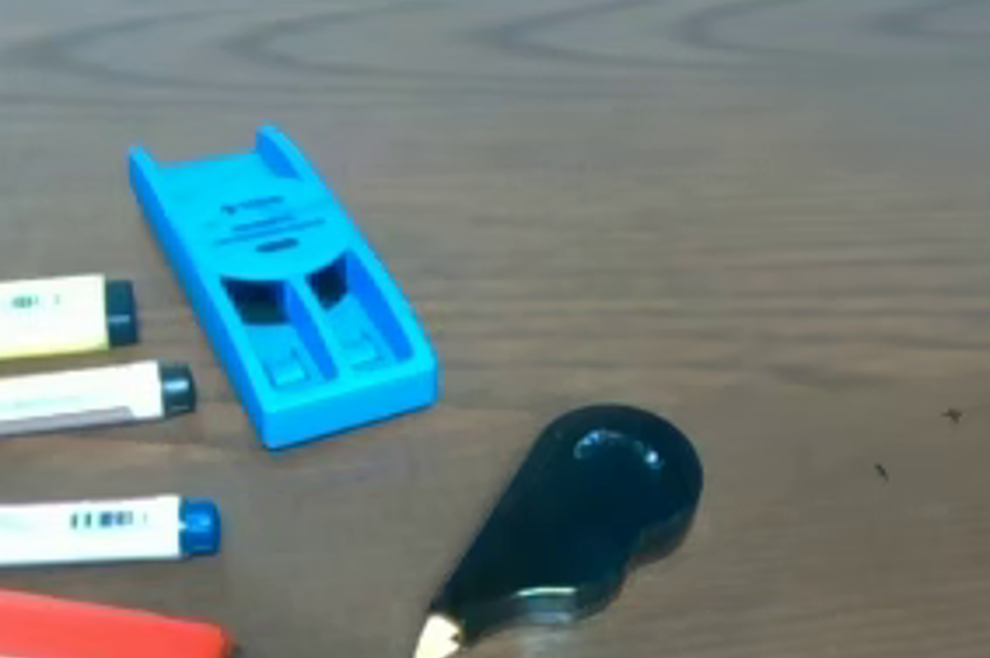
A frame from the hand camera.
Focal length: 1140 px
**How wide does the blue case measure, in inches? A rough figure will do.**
2

